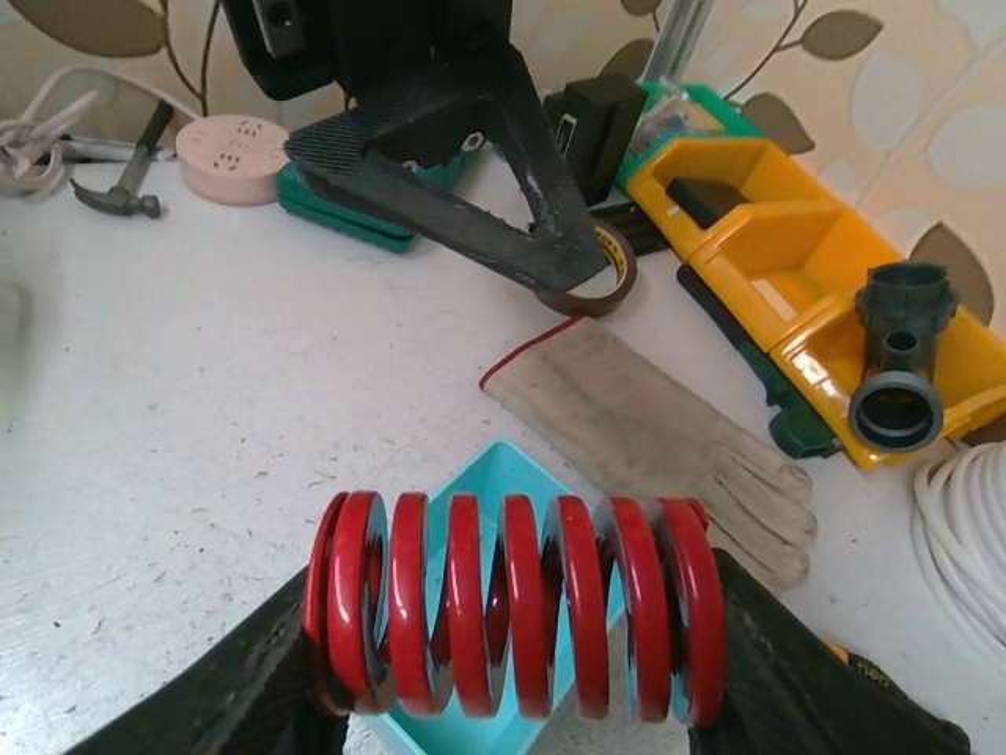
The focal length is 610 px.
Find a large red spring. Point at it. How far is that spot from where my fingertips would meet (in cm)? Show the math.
Where the fingertips would meet: at (504, 585), depth ≈ 9.6 cm
Large red spring: at (379, 653), depth ≈ 6.8 cm
Ahead = object depth − fingertip depth = 6.8 − 9.6 = -2.8 cm
Right of the fingertips ≈ -1.4 cm
Down from the fingertips ≈ -0.2 cm
Straight-line distance = √(ahead² + right² + down²) = √((-2.8)² + (-1.4)² + (-0.2)²) = 3.1 cm
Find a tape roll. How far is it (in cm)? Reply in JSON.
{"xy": [571, 305], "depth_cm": 51.3}
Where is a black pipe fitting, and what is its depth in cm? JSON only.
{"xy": [906, 302], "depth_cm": 44.0}
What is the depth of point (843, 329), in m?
0.499
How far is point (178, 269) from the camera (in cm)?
46.9
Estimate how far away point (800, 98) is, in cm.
63.0
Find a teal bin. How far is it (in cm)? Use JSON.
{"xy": [500, 471], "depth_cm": 35.0}
